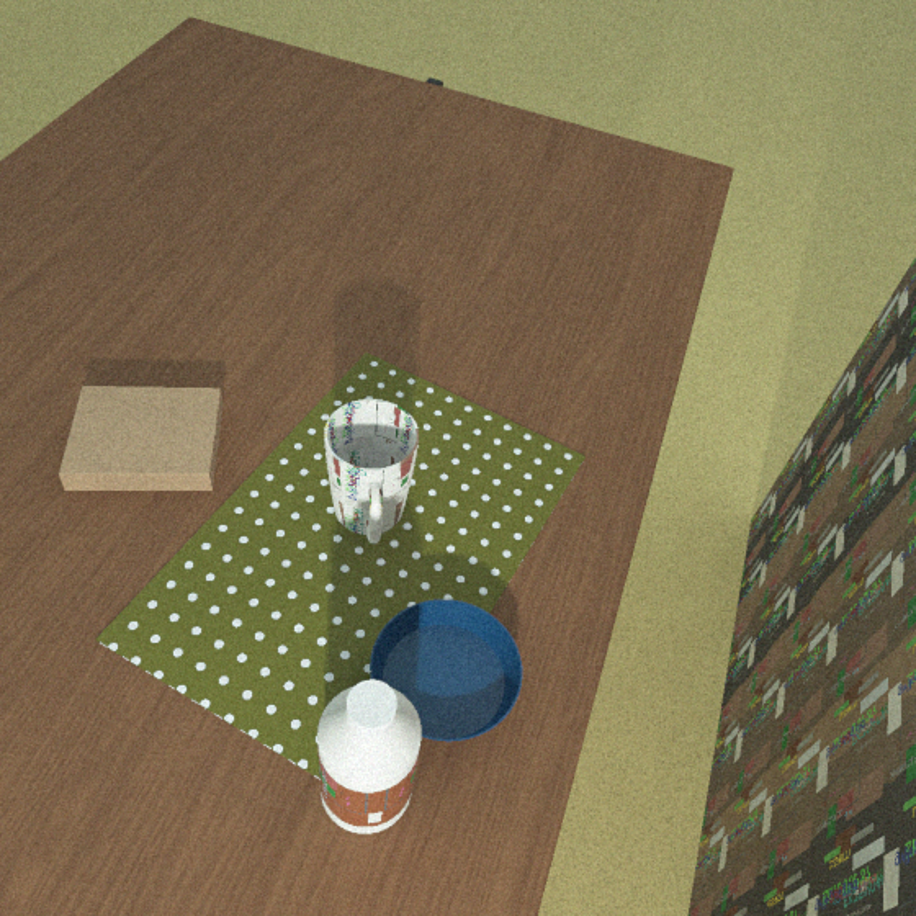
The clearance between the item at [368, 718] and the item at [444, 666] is 7 millimetres.
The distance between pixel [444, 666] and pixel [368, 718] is 179 millimetres.
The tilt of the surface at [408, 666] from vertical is 90 degrees.
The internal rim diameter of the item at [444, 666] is 113 millimetres.
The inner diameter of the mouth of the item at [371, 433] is 72 millimetres.
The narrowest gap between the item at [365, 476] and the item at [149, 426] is 107 millimetres.
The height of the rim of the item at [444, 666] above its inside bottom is 22 millimetres.
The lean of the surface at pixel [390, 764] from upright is 35 degrees.
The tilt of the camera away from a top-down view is 40 degrees.
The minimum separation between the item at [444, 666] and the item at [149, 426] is 214 millimetres.
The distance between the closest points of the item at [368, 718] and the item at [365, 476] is 150 millimetres.
